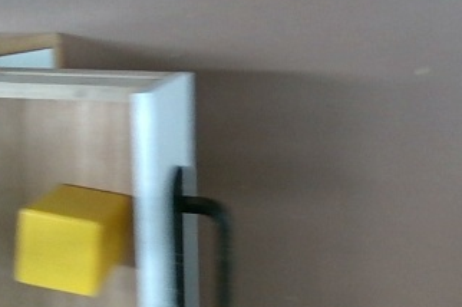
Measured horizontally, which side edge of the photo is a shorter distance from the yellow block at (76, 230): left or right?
left

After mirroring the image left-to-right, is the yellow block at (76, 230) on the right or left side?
right

